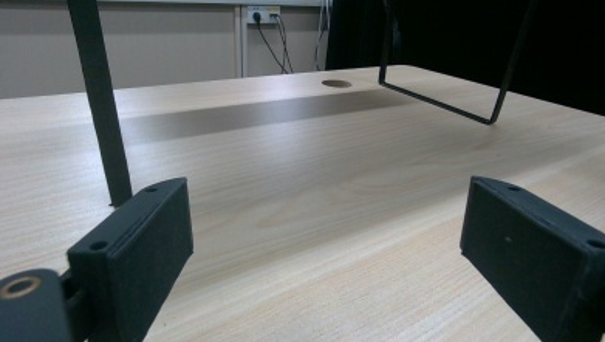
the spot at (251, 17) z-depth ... 1.41 m
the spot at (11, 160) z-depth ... 0.22 m
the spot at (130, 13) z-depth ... 1.22 m
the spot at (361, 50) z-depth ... 1.38 m
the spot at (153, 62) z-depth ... 1.33 m
